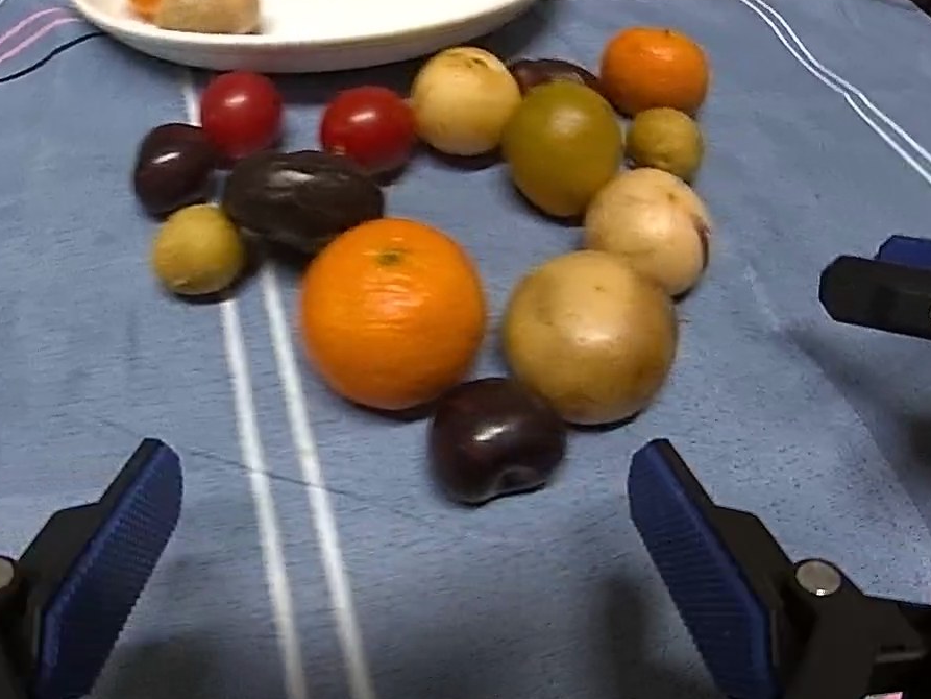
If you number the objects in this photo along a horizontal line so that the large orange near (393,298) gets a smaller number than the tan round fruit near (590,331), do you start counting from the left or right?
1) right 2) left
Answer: 2
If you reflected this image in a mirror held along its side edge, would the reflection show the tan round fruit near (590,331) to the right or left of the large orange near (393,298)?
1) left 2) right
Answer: 1
